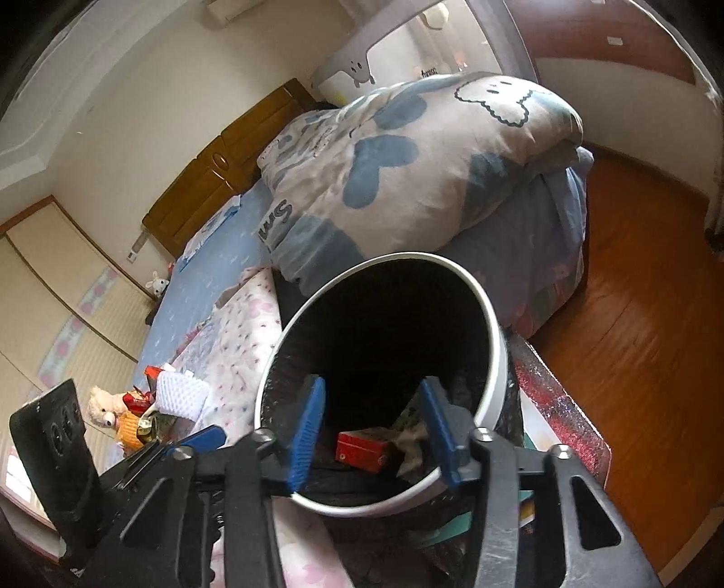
<question>the depth at the point at (x=532, y=182)? (Unit: centimetres) Reply in plain English.</question>
<answer>The range from the camera to the point at (x=532, y=182) is 38.4 cm.</answer>
<question>Estimate how far from the lens the point at (x=359, y=90) is. (Unit: centimetres) Reply in plain English.</question>
<answer>The estimated depth of the point at (x=359, y=90) from the camera is 111.7 cm.</answer>
<question>Depth estimate for the point at (x=257, y=133), please. (Unit: centimetres) Reply in plain English.</question>
<answer>The depth of the point at (x=257, y=133) is 174.5 cm.</answer>
<question>At what distance from the camera does the point at (x=187, y=413) appear? (Unit: centimetres) Reply in plain English.</question>
<answer>The point at (x=187, y=413) sits 27.5 cm from the camera.</answer>
